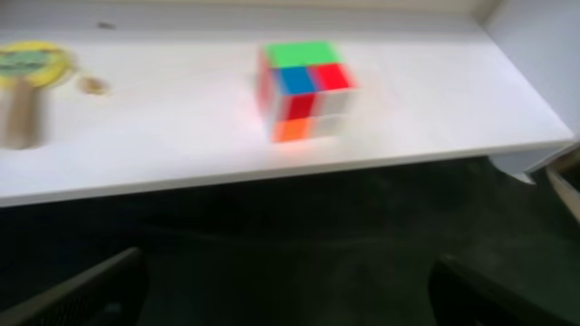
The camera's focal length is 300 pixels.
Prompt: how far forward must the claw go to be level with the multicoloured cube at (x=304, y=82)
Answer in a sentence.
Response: The forward distance from the fingertips along the tool axis to the multicoloured cube at (x=304, y=82) is 118mm.

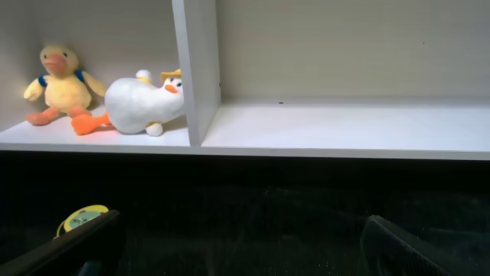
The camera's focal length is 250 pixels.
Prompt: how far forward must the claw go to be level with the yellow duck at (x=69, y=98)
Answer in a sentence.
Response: The forward distance from the fingertips along the tool axis to the yellow duck at (x=69, y=98) is 308mm.

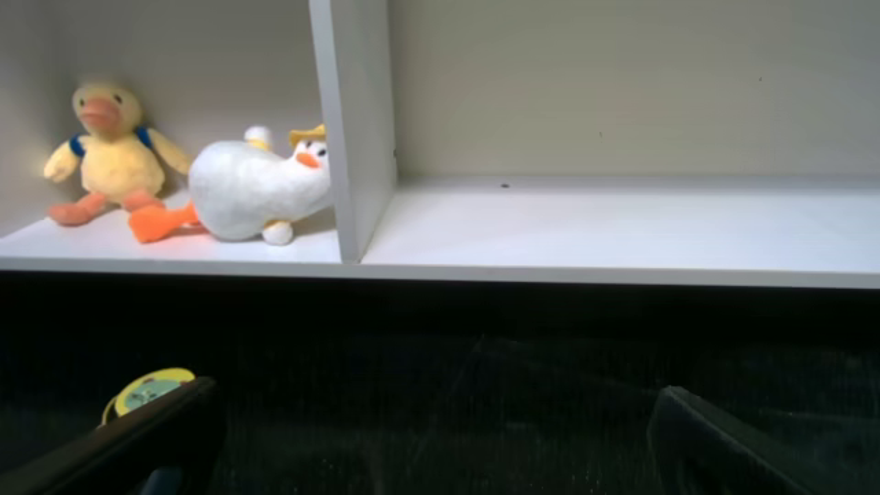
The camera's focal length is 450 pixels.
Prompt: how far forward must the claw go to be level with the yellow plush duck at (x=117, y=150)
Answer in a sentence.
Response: The forward distance from the fingertips along the tool axis to the yellow plush duck at (x=117, y=150) is 317mm.

